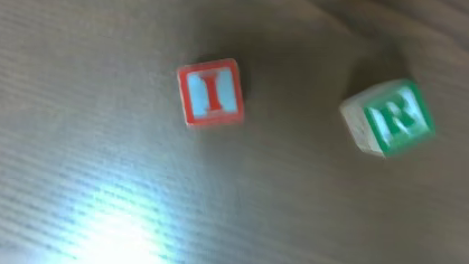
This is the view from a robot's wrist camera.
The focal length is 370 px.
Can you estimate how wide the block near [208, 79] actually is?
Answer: 30 mm
